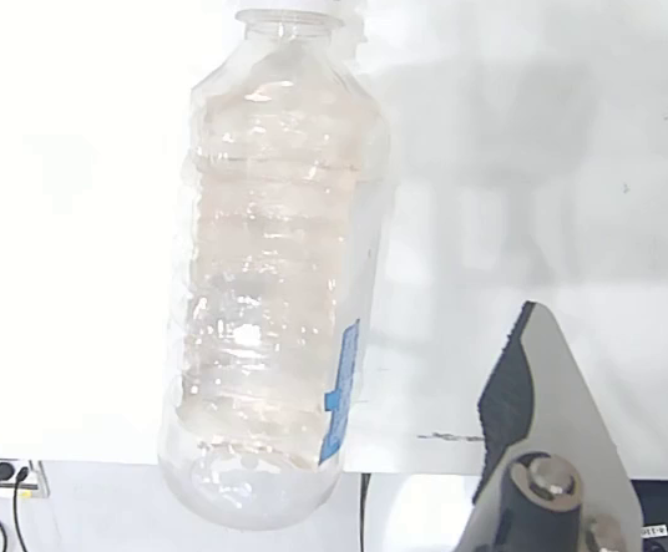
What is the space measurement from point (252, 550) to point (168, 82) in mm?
980

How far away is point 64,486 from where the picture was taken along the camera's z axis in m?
1.005

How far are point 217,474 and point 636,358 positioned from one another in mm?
156

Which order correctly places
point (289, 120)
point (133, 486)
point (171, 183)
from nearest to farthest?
1. point (289, 120)
2. point (171, 183)
3. point (133, 486)

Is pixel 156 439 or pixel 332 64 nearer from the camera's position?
pixel 332 64

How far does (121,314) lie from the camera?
0.239m

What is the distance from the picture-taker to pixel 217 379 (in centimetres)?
19.1

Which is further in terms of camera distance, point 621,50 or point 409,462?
point 409,462

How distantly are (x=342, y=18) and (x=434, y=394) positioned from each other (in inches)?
5.64

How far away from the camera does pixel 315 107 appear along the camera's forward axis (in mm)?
177

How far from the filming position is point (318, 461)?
0.632 ft

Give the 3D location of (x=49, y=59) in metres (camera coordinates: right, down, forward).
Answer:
(-0.106, -0.083, 0.210)

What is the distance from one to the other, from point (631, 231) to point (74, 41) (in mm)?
209

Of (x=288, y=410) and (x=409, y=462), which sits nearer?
(x=288, y=410)

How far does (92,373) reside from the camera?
0.814 ft

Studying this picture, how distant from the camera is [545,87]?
21.0 cm

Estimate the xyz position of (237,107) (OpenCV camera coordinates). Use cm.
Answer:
(-2.9, -5.0, 17.7)

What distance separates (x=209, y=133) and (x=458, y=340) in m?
0.121

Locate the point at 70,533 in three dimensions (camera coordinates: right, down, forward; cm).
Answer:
(-48.3, 48.3, 103.4)

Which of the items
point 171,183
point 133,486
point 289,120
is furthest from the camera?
point 133,486

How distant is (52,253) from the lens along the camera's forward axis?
0.232m

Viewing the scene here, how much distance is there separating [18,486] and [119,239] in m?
1.009

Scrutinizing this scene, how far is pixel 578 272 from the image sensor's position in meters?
0.227
